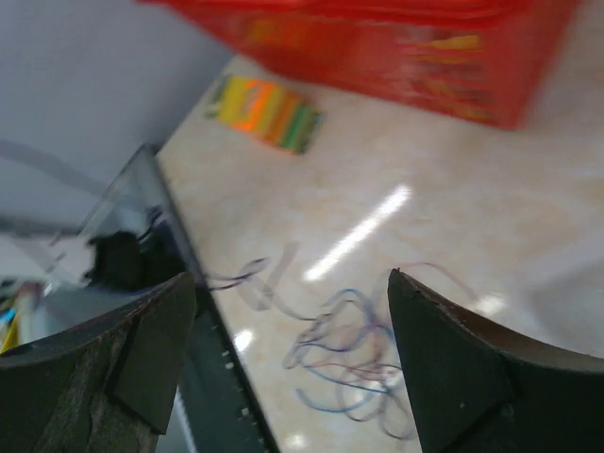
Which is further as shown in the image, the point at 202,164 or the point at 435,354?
the point at 202,164

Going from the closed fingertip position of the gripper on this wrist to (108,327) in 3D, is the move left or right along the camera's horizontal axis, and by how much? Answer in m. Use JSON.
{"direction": "left", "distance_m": 0.043}

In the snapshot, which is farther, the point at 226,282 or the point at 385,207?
the point at 226,282

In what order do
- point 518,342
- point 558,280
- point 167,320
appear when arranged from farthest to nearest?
point 558,280 → point 167,320 → point 518,342

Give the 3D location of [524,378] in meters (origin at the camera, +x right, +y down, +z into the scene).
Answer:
(0.038, 0.025, 0.062)

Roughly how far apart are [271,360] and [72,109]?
55.7 cm

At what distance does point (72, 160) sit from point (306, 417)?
0.65 meters

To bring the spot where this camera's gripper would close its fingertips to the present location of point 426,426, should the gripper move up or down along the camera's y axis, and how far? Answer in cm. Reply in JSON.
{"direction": "down", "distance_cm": 3.8}

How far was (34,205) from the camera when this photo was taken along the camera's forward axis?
2.451 ft

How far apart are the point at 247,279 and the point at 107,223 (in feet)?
1.40

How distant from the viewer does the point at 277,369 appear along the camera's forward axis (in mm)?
481

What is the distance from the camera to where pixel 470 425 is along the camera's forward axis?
81mm

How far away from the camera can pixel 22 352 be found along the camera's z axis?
7.2 cm

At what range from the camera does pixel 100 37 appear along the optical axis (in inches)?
23.24

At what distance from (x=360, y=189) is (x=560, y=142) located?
0.21 meters

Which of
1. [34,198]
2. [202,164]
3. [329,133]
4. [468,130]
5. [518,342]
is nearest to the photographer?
[518,342]

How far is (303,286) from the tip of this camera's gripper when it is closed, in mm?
338

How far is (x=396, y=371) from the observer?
0.40 meters

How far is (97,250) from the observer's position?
1.695 feet

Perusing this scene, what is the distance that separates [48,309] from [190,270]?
0.49 meters

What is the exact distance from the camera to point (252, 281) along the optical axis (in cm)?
53.4

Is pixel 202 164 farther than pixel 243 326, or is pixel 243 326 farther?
pixel 202 164

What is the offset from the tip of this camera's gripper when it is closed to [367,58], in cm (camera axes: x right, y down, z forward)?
(6.2, -17.2, 17.7)

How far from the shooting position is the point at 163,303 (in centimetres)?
11.2

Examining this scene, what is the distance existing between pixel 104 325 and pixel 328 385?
39.1 cm

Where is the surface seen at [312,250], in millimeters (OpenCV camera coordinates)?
(14, 27, 484)

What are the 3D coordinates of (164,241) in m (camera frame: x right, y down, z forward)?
(-0.243, 0.020, 0.654)
